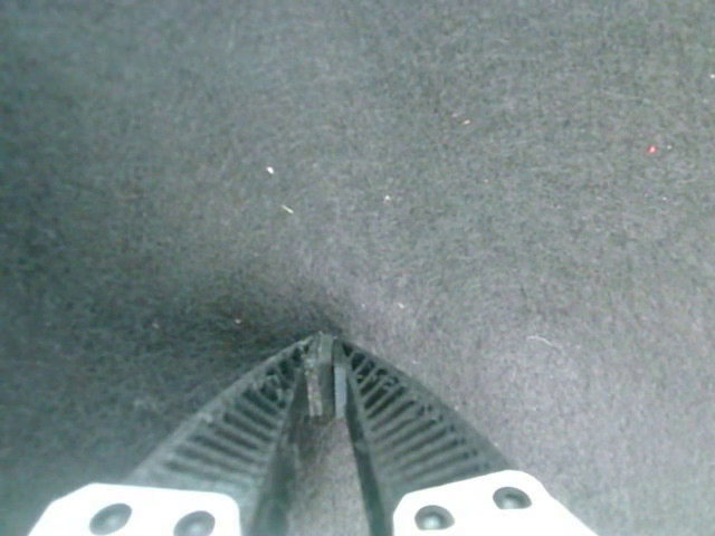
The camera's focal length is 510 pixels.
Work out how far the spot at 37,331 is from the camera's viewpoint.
The spot at 37,331 is at a depth of 4.3 in.
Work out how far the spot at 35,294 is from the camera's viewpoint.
The spot at 35,294 is at a depth of 4.3 in.
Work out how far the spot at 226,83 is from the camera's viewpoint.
The spot at 226,83 is at a depth of 4.4 in.
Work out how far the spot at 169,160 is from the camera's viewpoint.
The spot at 169,160 is at a depth of 4.4 in.
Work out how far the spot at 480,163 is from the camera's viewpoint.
The spot at 480,163 is at a depth of 4.8 in.
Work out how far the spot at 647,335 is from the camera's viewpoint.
The spot at 647,335 is at a depth of 5.1 in.
